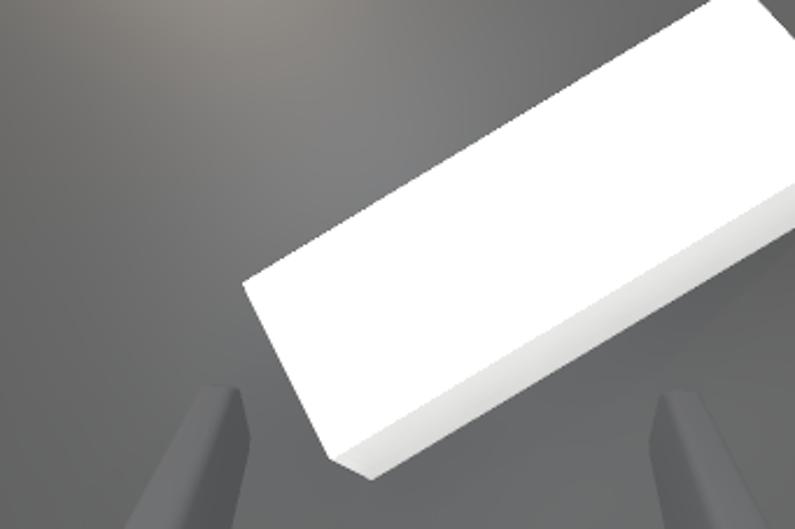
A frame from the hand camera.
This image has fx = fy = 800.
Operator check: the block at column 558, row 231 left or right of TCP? right
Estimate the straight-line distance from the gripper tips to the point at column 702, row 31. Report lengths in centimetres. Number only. 13.2
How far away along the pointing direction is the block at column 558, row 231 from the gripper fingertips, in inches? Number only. 2.9
